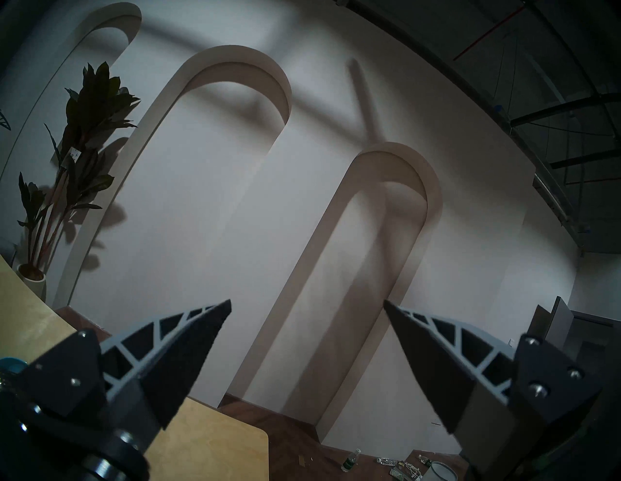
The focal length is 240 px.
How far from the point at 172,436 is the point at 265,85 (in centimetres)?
195.7

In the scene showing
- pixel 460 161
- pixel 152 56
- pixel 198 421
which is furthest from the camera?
pixel 460 161

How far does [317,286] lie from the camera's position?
5.584ft

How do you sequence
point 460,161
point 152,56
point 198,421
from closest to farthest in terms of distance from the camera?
1. point 198,421
2. point 152,56
3. point 460,161

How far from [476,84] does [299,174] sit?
1.904m

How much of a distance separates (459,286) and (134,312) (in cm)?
236.9

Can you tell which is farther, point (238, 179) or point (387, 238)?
point (387, 238)

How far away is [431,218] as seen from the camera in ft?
5.878

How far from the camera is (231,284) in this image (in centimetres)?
140.2

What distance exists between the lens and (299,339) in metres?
1.676

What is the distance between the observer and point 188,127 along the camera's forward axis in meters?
1.527

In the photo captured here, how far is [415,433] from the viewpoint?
1650mm

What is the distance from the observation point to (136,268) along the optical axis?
1.467 metres

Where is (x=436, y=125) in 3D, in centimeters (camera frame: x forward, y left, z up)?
(169.4, -100.0, 88.3)

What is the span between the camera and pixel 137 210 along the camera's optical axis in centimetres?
147.0

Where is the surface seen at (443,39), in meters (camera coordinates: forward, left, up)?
(2.747, -1.952, 2.864)

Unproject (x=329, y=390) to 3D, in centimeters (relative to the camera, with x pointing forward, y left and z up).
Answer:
(171.6, -16.7, -115.9)

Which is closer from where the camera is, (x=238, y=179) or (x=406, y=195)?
(x=238, y=179)

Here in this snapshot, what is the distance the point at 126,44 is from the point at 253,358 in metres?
2.606

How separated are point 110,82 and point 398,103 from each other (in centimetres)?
183.2

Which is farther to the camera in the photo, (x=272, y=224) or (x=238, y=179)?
(x=238, y=179)

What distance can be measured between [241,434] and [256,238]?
3.615ft

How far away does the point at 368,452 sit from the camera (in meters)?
1.565
